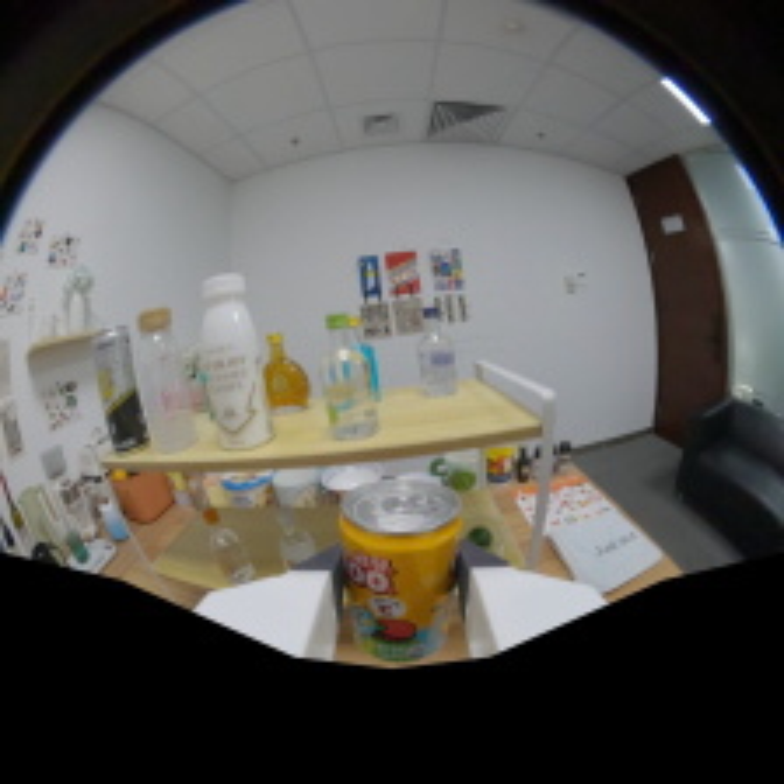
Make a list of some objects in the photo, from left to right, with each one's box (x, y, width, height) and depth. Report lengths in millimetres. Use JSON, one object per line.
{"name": "clear glass bottle", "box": [136, 308, 60, 144], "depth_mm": 231}
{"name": "white plastic bottle", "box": [200, 273, 73, 179], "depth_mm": 214}
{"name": "clear glass bottle", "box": [203, 508, 53, 76], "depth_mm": 258}
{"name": "amber glass bottle", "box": [266, 332, 46, 84], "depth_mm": 331}
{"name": "white plastic cup", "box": [273, 469, 49, 39], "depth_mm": 646}
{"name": "clear glass bottle", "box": [276, 508, 42, 62], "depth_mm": 260}
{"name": "clear glass bottle", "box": [322, 315, 56, 126], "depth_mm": 221}
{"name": "white plastic cup", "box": [322, 462, 63, 42], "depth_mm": 675}
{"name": "clear glass bottle", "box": [420, 308, 38, 88], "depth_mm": 319}
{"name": "white book", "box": [518, 483, 144, 112], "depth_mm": 391}

